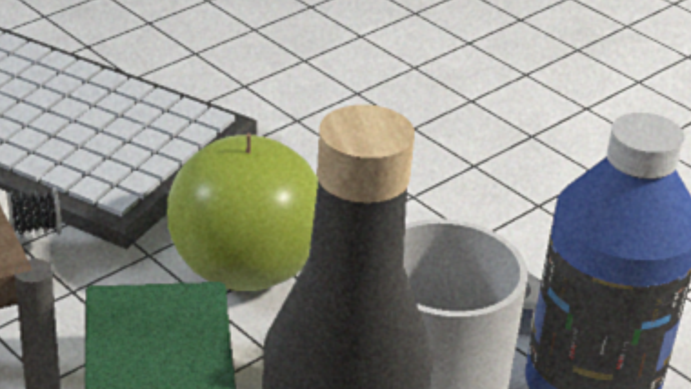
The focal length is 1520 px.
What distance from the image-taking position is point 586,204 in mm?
663

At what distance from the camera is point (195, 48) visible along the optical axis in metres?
0.966

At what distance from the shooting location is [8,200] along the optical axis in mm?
764

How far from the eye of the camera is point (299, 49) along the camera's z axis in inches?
38.23

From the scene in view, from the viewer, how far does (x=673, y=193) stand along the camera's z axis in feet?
2.157

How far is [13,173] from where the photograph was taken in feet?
2.695

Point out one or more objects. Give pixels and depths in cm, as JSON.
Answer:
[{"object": "bottle", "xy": [615, 279], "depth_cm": 66.1}]

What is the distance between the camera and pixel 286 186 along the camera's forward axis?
0.736 meters
